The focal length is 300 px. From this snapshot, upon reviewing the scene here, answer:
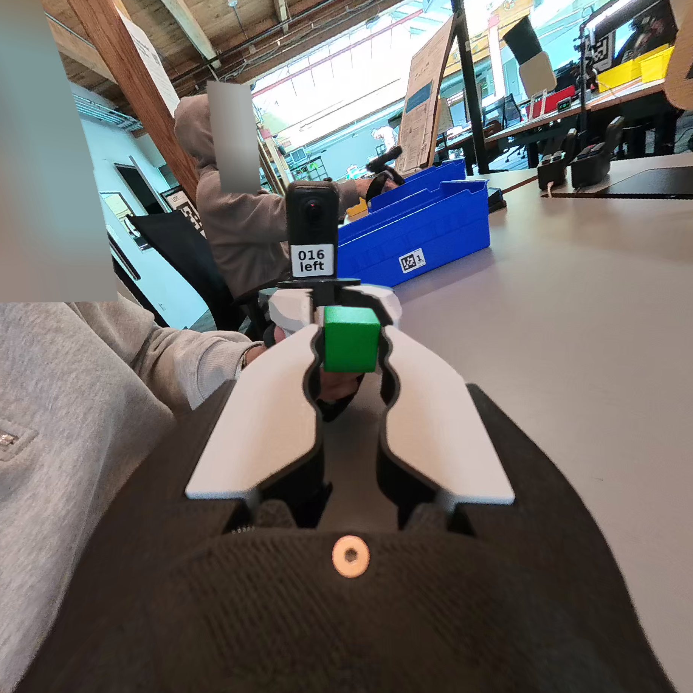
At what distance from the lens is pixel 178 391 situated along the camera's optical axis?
362 mm

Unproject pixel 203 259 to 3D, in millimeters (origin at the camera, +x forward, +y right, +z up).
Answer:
(1346, -625, 383)

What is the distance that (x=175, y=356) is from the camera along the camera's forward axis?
1.196ft

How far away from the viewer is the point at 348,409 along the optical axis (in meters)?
0.304

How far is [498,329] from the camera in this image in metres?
0.313

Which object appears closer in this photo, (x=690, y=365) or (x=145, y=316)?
(x=690, y=365)

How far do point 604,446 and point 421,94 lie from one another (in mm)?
1409

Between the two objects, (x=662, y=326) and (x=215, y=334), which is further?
(x=215, y=334)

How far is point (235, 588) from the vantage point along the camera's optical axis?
0.154ft

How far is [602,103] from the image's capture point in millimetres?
1654

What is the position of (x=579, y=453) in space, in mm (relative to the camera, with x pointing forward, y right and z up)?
(180, 141, -64)

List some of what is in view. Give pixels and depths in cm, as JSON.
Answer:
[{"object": "black mat", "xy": [657, 183], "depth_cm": 45.2}, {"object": "grey table", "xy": [559, 336], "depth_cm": 26.9}, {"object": "blue bin", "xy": [414, 234], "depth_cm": 48.7}, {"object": "hoodie", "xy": [241, 222], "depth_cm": 102.6}, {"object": "green cube", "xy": [350, 344], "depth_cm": 13.8}]

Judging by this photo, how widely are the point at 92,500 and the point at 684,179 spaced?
0.772 m

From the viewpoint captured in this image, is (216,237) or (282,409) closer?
(282,409)

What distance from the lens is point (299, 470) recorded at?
70 mm

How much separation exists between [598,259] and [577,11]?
6.556 meters

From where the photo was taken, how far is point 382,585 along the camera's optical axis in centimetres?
4.7

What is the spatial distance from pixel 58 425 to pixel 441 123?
13.881 ft
